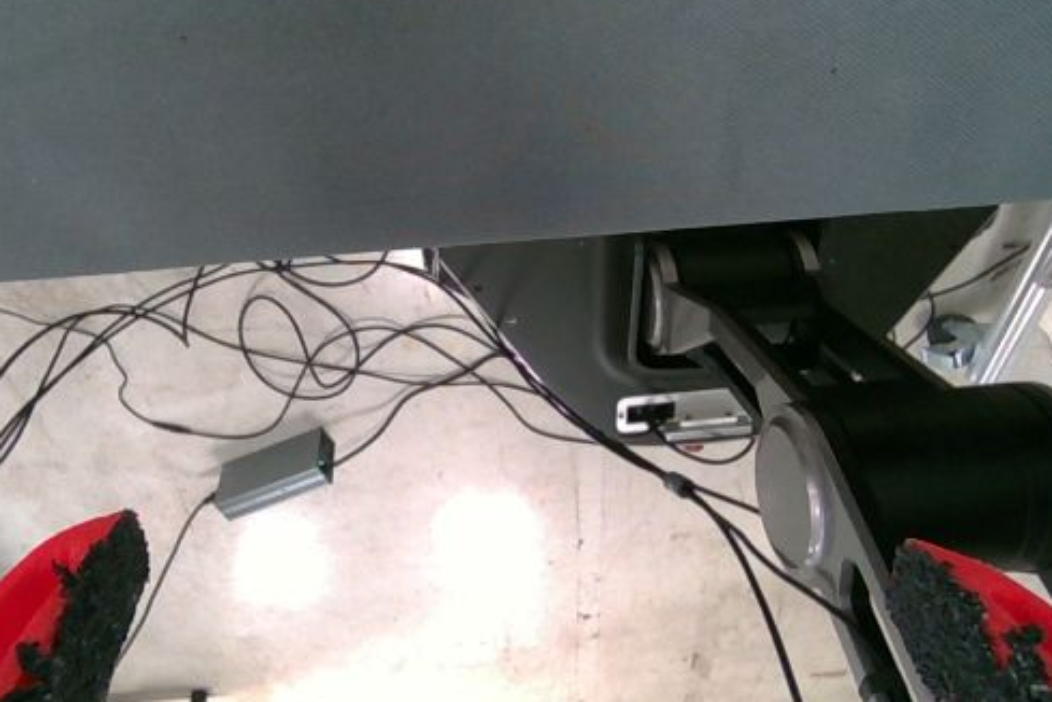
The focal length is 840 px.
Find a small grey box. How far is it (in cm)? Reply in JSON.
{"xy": [276, 472], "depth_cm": 140.7}
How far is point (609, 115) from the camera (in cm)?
20.9
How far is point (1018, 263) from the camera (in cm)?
127.6
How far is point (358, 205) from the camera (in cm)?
22.1
